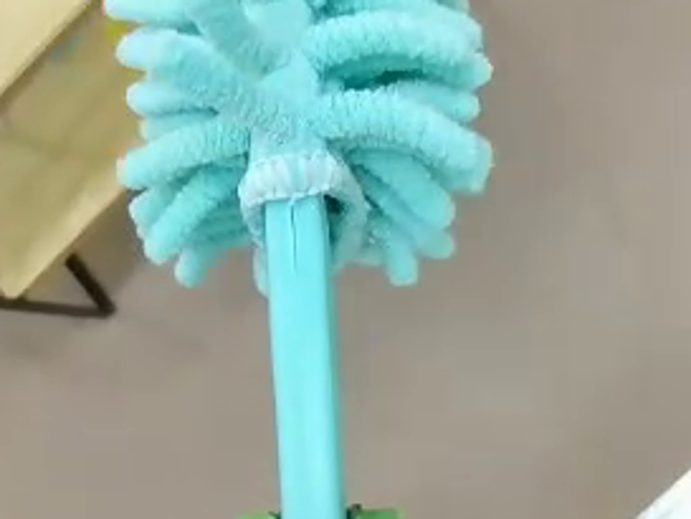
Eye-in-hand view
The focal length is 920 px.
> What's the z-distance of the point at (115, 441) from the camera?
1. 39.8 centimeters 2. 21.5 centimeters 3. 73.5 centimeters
3
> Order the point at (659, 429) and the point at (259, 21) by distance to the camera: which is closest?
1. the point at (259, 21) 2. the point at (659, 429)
1
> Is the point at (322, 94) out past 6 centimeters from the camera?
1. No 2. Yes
2
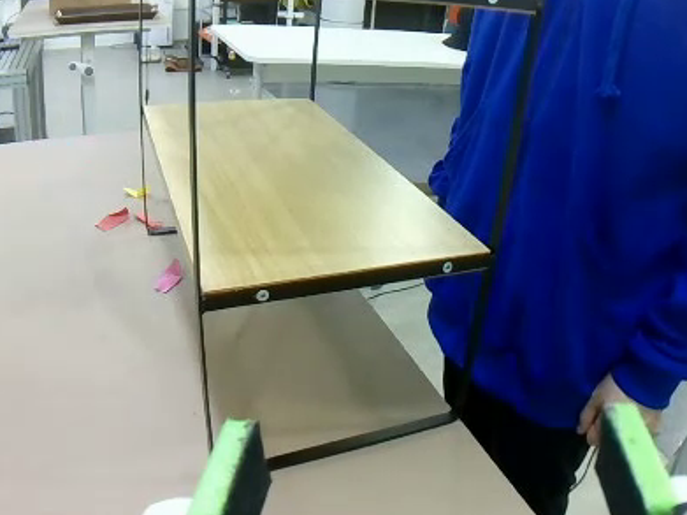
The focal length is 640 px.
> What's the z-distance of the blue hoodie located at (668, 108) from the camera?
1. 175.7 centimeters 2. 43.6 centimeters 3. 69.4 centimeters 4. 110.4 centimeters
2
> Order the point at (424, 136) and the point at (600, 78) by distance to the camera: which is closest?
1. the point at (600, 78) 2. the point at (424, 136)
1
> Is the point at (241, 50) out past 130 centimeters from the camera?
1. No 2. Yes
2
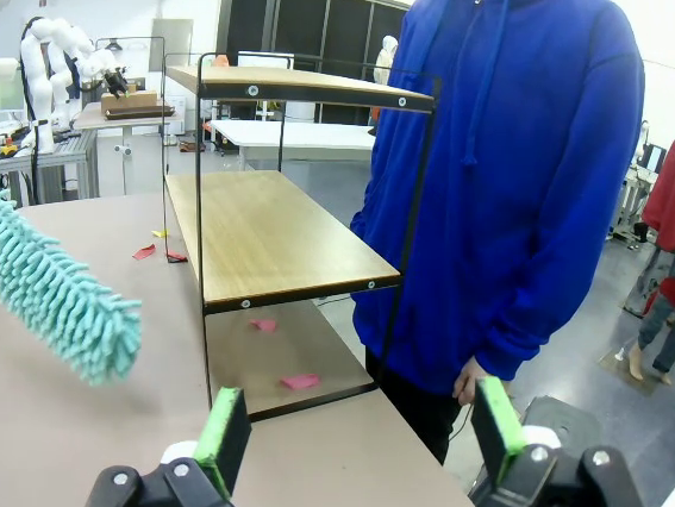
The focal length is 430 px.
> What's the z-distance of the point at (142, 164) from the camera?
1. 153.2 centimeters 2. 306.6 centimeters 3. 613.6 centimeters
2
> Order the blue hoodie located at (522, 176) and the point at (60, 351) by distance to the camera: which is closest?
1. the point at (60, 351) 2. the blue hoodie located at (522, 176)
1
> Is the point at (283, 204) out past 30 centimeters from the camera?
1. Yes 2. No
1
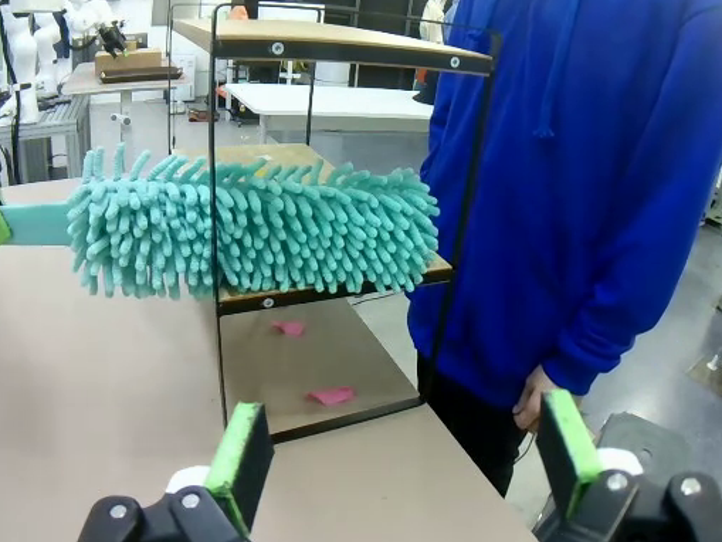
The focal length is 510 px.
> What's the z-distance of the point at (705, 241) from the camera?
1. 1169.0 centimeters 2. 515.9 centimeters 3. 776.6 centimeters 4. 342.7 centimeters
4
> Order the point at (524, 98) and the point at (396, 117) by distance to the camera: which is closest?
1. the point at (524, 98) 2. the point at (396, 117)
1
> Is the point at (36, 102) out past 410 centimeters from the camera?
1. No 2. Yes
1
